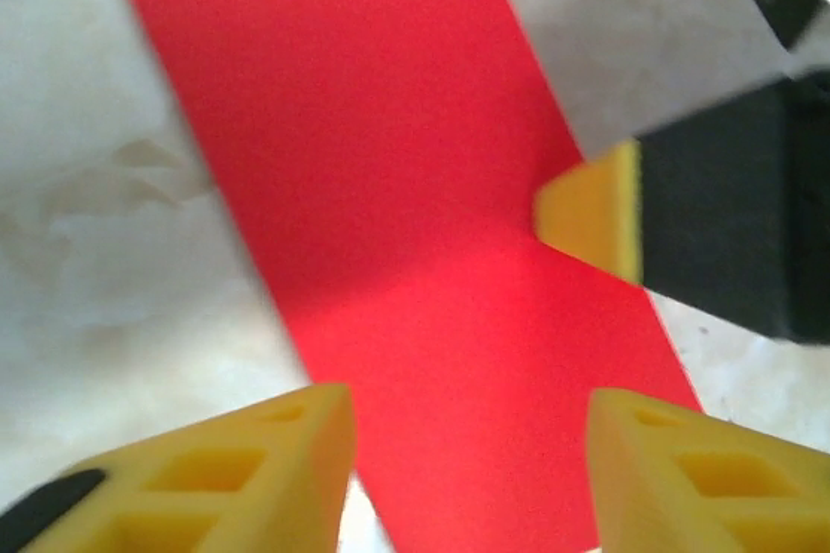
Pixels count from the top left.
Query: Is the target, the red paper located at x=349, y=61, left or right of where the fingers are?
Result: Left.
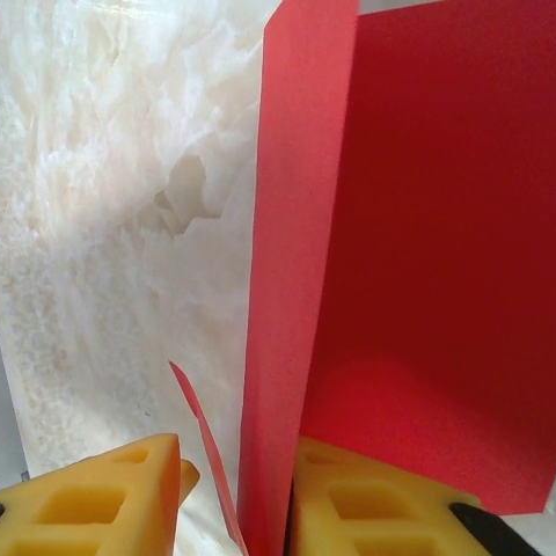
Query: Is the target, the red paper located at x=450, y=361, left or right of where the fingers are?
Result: Right.
